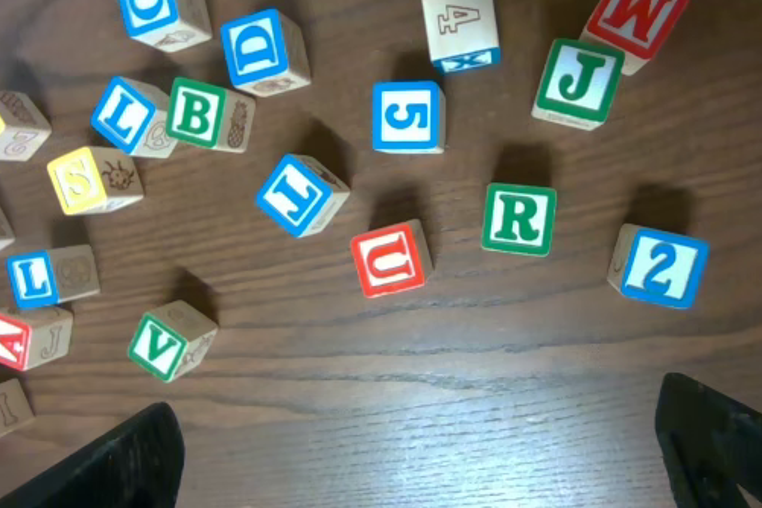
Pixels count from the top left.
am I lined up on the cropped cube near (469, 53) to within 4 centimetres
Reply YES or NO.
NO
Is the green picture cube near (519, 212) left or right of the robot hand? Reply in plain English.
To bring the tool in line with the green picture cube near (519, 212), nudge it right.
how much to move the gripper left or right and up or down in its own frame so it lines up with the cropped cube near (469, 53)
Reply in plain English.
To line the gripper up with the cropped cube near (469, 53) in its own frame, it should move 2.8 centimetres right and 6.0 centimetres up.
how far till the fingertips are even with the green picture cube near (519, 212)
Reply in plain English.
The axial distance from the jaws to the green picture cube near (519, 212) is 13.3 centimetres.
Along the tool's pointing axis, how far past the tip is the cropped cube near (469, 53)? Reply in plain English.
Measured along the approach axis, the fingertips are short of the cropped cube near (469, 53) by 15.9 centimetres.
